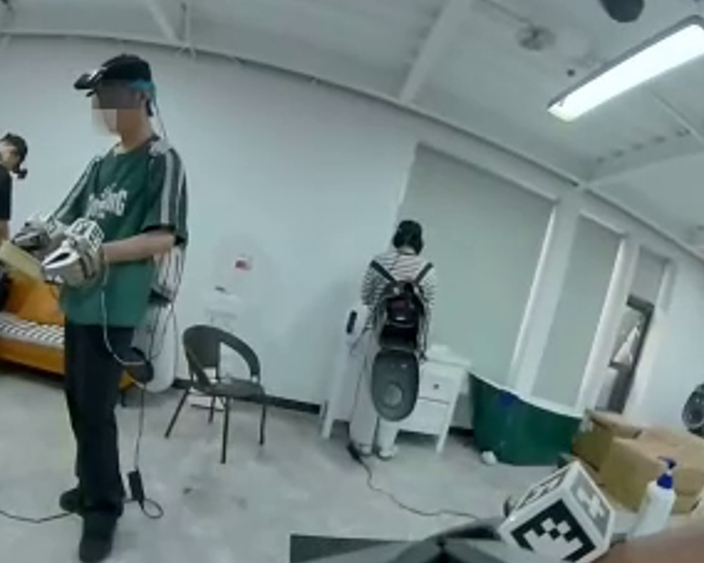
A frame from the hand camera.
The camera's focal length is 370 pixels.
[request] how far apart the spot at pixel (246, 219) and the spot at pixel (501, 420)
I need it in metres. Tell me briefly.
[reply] Close to 2.58 m.
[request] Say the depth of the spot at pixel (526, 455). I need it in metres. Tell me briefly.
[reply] Close to 2.68 m.
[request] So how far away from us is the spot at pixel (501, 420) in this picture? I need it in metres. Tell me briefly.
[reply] Maybe 2.67 m.
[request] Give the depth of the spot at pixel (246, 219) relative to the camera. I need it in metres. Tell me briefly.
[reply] About 3.02 m from the camera.
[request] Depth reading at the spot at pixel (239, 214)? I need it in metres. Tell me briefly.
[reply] 3.02 m or so.
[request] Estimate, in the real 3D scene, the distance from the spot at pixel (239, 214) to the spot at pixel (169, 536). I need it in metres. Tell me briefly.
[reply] roughly 2.31 m
